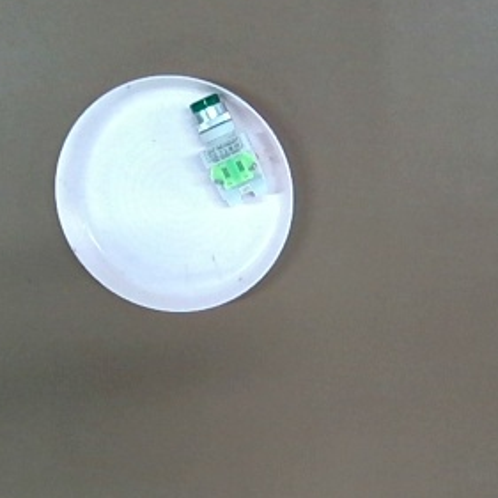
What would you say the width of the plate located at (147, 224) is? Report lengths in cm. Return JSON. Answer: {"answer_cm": 18.4}
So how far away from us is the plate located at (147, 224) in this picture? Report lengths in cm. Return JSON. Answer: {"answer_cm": 55.3}
